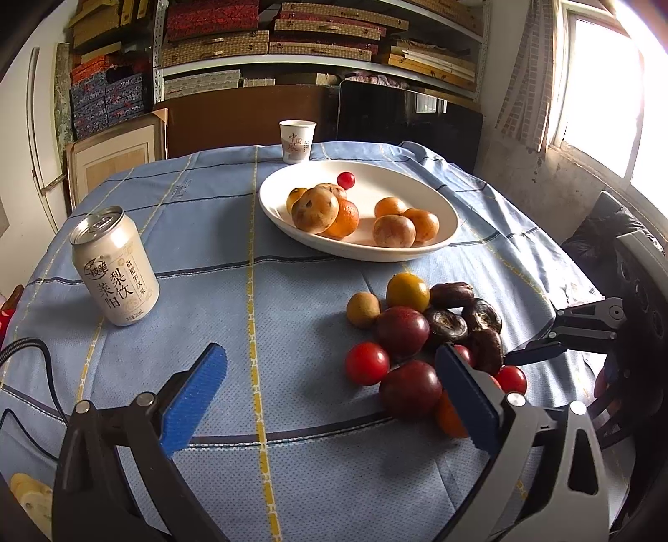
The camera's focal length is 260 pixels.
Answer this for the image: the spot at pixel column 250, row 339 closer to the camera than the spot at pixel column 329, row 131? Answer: yes
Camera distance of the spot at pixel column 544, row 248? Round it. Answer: 33 centimetres
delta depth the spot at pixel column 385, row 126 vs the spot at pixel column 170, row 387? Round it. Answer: 109 centimetres
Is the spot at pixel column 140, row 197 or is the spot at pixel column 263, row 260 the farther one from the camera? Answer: the spot at pixel column 140, row 197
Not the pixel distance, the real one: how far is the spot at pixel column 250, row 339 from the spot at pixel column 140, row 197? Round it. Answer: 36 centimetres
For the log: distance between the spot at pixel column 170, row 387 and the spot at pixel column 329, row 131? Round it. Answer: 136 centimetres
